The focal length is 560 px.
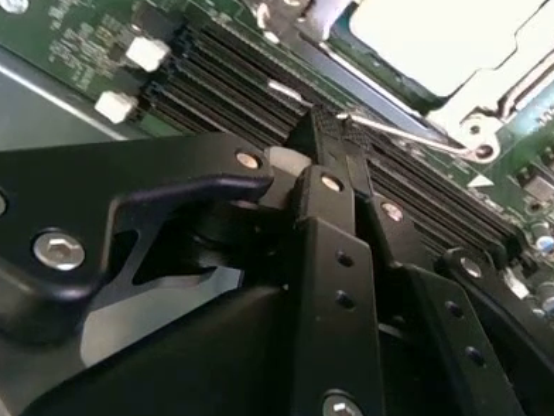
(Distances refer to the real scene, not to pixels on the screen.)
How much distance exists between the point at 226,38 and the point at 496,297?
10.2cm

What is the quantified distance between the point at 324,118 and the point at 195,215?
58 mm

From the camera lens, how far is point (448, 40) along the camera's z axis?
0.153m

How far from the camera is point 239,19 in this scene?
160mm

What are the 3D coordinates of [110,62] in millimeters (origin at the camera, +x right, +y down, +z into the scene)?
(-51, -45, 172)

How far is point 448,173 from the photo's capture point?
7.43 inches

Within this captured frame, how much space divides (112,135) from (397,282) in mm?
114

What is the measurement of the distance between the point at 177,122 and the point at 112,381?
12.6 centimetres

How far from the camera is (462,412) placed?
73mm

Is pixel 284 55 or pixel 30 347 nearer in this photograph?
pixel 30 347

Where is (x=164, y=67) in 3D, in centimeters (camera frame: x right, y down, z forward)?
(-3.3, -4.1, 16.4)

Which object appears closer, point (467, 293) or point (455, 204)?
point (467, 293)

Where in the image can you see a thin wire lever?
[402, 133]

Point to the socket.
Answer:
(304, 37)

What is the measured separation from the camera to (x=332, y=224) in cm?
10.5

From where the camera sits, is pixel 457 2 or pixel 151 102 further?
pixel 151 102

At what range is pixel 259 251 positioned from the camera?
0.376 feet

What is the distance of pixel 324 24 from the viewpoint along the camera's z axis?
15.2cm

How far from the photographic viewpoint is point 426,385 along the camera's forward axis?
0.273ft
